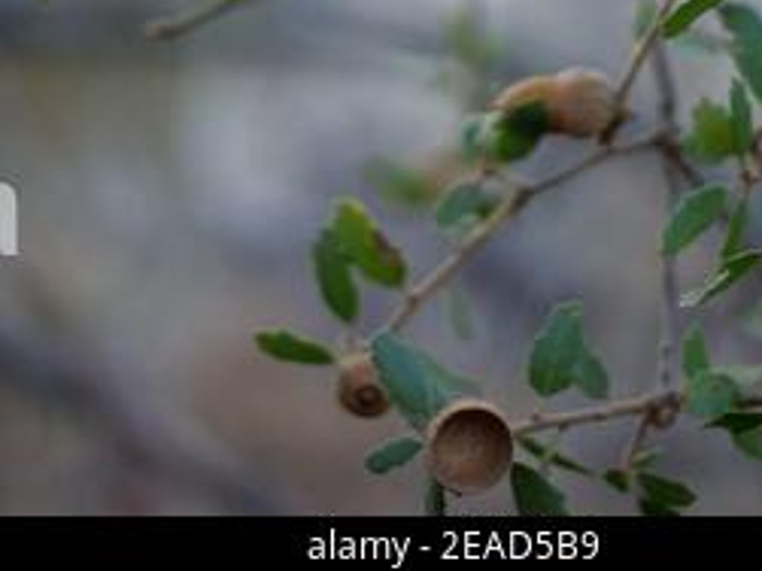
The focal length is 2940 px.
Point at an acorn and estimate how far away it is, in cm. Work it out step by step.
Location: (566, 101)
Edges: (502, 92), (617, 110)
Apparent size = sqrt((617 - 502)**2 + (110 - 92)**2) = 116 px
Actual size ~ 2.5 cm
Distance = focal length * actual size / apparent size = 2940 * 2.5 / 116 = 63.4 cm
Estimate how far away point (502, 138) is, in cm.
64.1
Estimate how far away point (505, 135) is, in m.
0.640
